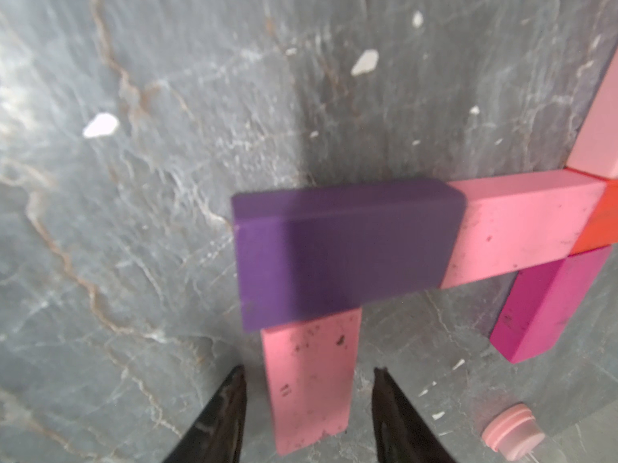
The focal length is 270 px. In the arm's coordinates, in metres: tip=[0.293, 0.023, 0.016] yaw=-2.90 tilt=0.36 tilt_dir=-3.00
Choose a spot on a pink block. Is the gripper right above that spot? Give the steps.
Pink block: pixel (311, 383)
Where the gripper would land: (314, 381)
Error right in the picture ≈ -0.003 m
Error up in the picture ≈ 0.011 m
Picture right, in the arm's axes = (cos(yaw), sin(yaw)) = (cos(-2.90), sin(-2.90)) = (-0.971, -0.239)
Picture up, in the arm's axes = (-sin(yaw), cos(yaw)) = (0.239, -0.971)
Move = error right · picture right + error up · picture up = -0.003 · (-0.971, -0.239) + 0.011 · (0.239, -0.971) = (0.006, -0.010) m
Goal = tip + move = (0.293, 0.023) + (0.006, -0.010) = (0.299, 0.013) m
Distance to move = √(0.006² + (-0.010)²) = 0.012 m
Lined up (within 0.02 m)? 0.012 < 0.02, so yes
